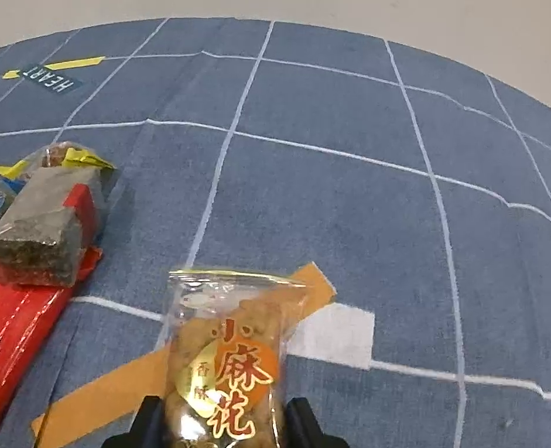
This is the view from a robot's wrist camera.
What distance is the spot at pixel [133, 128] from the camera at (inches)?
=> 8.7 in
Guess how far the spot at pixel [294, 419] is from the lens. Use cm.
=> 9.4 cm
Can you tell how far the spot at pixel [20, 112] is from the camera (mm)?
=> 250 mm
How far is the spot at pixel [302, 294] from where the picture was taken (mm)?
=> 145 mm
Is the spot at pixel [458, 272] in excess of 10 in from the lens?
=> No
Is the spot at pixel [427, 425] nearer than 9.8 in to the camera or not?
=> Yes
